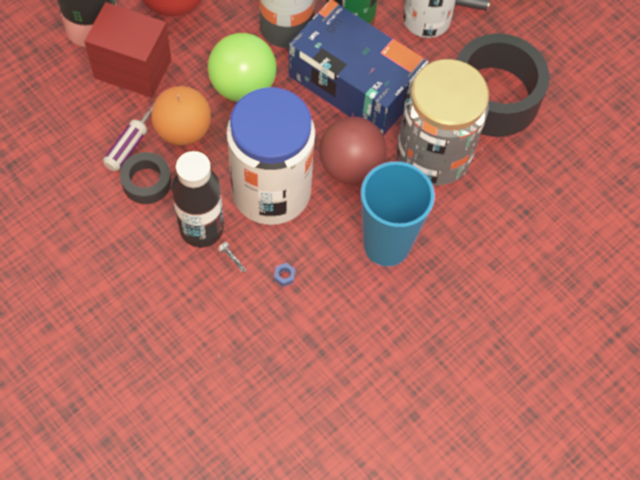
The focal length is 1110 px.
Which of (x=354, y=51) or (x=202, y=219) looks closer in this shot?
(x=202, y=219)

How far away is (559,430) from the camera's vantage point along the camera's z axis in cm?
104.5

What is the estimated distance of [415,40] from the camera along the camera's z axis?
1229 mm

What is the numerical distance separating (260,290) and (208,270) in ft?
0.184

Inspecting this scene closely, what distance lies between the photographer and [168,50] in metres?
1.183

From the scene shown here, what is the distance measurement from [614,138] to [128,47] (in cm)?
52.1

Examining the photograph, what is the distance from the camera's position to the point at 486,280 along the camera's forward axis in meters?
1.108

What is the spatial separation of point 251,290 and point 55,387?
0.685ft

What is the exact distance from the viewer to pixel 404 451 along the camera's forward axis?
3.381 ft

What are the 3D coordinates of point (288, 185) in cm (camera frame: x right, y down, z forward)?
(-3.0, -5.2, 105.1)

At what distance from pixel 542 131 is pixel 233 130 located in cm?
36.3

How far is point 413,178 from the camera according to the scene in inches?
41.02

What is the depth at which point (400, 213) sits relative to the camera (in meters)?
1.100

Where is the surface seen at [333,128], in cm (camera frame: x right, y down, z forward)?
(1.4, -11.2, 110.7)

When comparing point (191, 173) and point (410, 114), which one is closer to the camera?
point (191, 173)

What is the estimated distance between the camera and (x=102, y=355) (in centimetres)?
105.9
